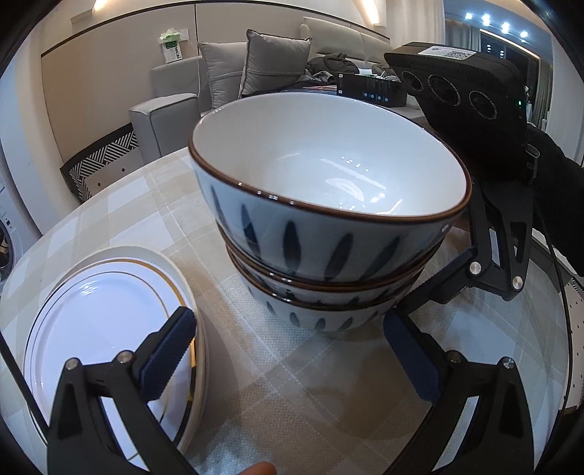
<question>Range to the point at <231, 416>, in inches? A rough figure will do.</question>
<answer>Approx. 4in</answer>
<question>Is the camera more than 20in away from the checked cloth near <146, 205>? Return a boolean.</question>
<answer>False</answer>
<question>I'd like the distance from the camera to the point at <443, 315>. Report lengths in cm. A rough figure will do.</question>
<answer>Approx. 14cm</answer>
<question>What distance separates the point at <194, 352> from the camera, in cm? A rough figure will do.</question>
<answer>Approx. 11cm</answer>
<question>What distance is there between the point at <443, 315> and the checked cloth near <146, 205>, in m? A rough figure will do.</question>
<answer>Approx. 0.36m</answer>
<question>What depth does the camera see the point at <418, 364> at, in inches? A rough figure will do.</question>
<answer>Approx. 3in</answer>
